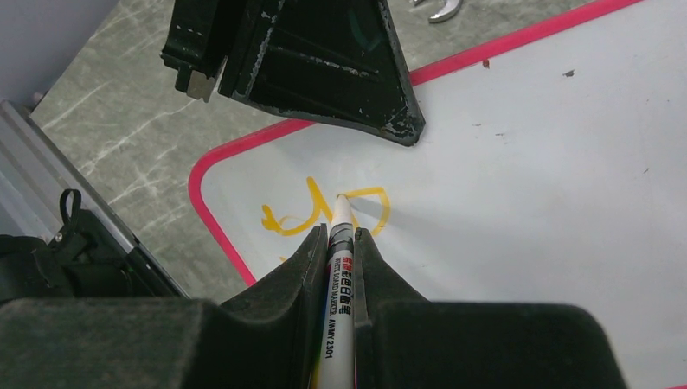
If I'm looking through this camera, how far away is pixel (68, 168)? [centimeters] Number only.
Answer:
45.1
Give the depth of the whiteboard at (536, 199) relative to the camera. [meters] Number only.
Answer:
0.197
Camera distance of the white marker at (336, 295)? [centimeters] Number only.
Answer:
10.7
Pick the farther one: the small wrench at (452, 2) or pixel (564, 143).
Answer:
small wrench at (452, 2)
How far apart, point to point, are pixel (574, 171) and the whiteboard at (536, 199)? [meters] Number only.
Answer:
0.024
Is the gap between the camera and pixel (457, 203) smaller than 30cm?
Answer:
Yes
